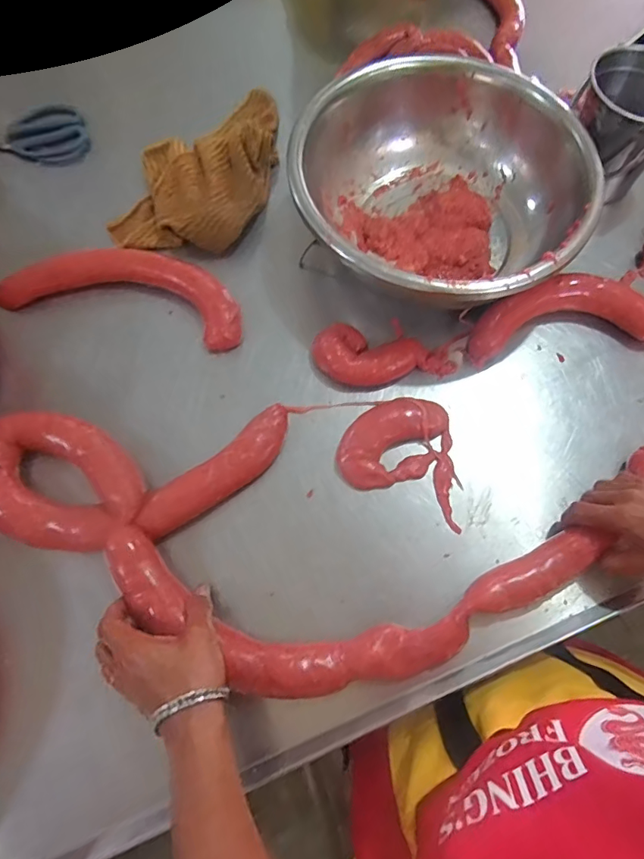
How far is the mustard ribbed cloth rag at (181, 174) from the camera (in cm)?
64.0
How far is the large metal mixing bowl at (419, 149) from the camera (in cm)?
58.0
